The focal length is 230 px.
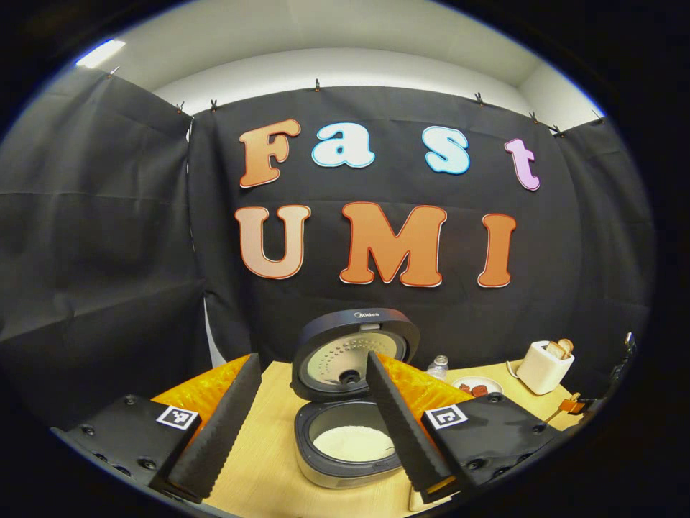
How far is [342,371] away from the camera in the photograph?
1.264 ft

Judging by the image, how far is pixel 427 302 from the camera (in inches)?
30.88

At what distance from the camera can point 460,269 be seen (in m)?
0.762

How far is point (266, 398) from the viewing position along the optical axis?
573 millimetres

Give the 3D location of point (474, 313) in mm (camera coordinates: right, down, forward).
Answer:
(508, 230, 769)

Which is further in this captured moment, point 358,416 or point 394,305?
point 394,305

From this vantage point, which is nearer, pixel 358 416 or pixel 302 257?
pixel 358 416

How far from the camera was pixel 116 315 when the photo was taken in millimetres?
405

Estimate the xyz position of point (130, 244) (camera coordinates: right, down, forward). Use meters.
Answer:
(-0.694, -0.057, 0.506)

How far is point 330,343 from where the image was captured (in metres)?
0.340

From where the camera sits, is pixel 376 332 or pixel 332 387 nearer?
pixel 376 332

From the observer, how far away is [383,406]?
0.106 m

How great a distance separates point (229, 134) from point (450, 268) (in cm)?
111.5

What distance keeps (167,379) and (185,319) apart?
30.5cm

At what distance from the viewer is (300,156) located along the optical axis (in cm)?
78.7

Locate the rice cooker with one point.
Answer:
(345, 450)

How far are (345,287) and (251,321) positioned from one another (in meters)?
0.509

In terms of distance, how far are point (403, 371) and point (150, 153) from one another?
1.064 metres
